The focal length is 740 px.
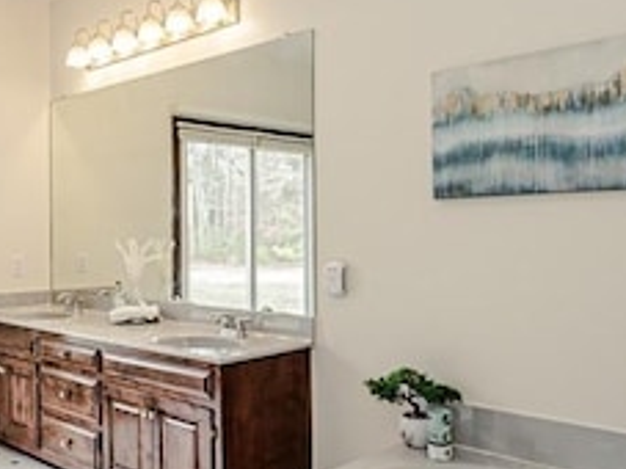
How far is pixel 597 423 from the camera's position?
2.45 meters

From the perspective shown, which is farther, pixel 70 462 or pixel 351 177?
pixel 70 462

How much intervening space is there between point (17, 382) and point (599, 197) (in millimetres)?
3081

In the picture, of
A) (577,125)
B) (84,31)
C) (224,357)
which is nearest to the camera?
(577,125)

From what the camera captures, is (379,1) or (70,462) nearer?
(379,1)

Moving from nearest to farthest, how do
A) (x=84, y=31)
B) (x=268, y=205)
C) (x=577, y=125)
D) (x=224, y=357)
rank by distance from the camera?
1. (x=577, y=125)
2. (x=224, y=357)
3. (x=268, y=205)
4. (x=84, y=31)

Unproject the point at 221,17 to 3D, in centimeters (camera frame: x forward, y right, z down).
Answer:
(349, -46, -104)

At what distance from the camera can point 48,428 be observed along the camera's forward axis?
12.3 ft

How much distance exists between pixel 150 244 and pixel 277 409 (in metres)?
1.38

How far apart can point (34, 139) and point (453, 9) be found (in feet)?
9.64

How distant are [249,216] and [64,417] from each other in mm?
1420

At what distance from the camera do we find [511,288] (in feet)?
8.60

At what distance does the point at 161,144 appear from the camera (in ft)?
12.9

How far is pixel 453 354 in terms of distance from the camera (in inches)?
109

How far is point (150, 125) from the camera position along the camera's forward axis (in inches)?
157

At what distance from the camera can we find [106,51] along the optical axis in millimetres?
4036

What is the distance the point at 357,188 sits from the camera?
9.98ft

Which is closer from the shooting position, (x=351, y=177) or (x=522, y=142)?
(x=522, y=142)

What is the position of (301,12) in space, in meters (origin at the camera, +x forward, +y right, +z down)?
(3.23, -0.07, -0.96)

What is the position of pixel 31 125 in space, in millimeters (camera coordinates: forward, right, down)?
(4543, -1839, -706)

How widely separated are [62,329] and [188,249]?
0.79 meters

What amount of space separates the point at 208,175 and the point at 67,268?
1416 millimetres

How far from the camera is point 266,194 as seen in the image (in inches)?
136
